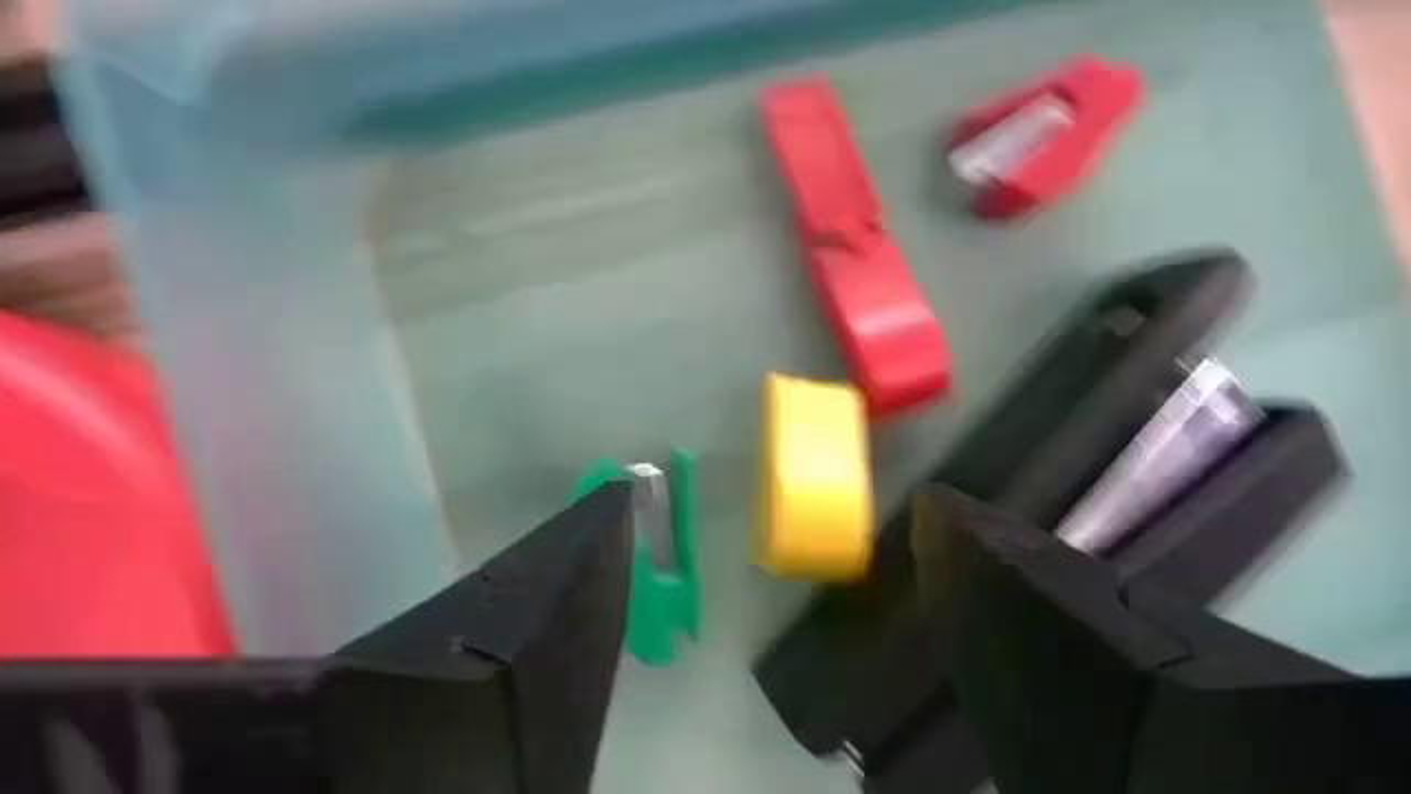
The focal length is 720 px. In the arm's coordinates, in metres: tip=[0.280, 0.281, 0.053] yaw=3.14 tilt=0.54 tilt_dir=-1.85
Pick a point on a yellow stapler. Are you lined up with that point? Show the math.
Yellow stapler: pixel (812, 475)
Spot straight below the gripper: (725, 527)
Gap right in the picture ≈ 0.012 m
Gap up in the picture ≈ 0.009 m
Picture right, in the arm's axes = (cos(yaw), sin(yaw)) = (cos(3.14), sin(3.14)) = (-1.000, 0.002)
Picture up, in the arm's axes = (-sin(yaw), cos(yaw)) = (-0.002, -1.000)
Move = gap right × picture right + gap up × picture up = 0.012 × (-1.000, 0.002) + 0.009 × (-0.002, -1.000) = (-0.012, -0.009) m
New position = tip + move = (0.280, 0.281) + (-0.012, -0.009) = (0.268, 0.272) m
Distance to move = √((-0.012)² + (-0.009)²) = 0.015 m
Lined up (within 0.02 m)? 0.015 < 0.02, so yes
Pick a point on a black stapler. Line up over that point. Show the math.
Black stapler: pixel (1059, 475)
Spot straight below the gripper: (725, 527)
Gap right in the picture ≈ 0.056 m
Gap up in the picture ≈ 0.009 m
Picture right, in the arm's axes = (cos(yaw), sin(yaw)) = (cos(3.14), sin(3.14)) = (-1.000, 0.002)
Picture up, in the arm's axes = (-sin(yaw), cos(yaw)) = (-0.002, -1.000)
Move = gap right × picture right + gap up × picture up = 0.056 × (-1.000, 0.002) + 0.009 × (-0.002, -1.000) = (-0.056, -0.009) m
New position = tip + move = (0.280, 0.281) + (-0.056, -0.009) = (0.224, 0.272) m
Distance to move = √((-0.056)² + (-0.009)²) = 0.057 m
Lined up already (within 0.02 m)? 0.057 ≥ 0.02, so no
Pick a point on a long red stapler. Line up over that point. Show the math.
Long red stapler: pixel (849, 248)
Spot straight below the gripper: (725, 527)
Gap right in the picture ≈ 0.024 m
Gap up in the picture ≈ 0.057 m
Picture right, in the arm's axes = (cos(yaw), sin(yaw)) = (cos(3.14), sin(3.14)) = (-1.000, 0.002)
Picture up, in the arm's axes = (-sin(yaw), cos(yaw)) = (-0.002, -1.000)
Move = gap right × picture right + gap up × picture up = 0.024 × (-1.000, 0.002) + 0.057 × (-0.002, -1.000) = (-0.024, -0.057) m
New position = tip + move = (0.280, 0.281) + (-0.024, -0.057) = (0.256, 0.224) m
Distance to move = √((-0.024)² + (-0.057)²) = 0.062 m
Lined up already (within 0.02 m)? 0.062 ≥ 0.02, so no
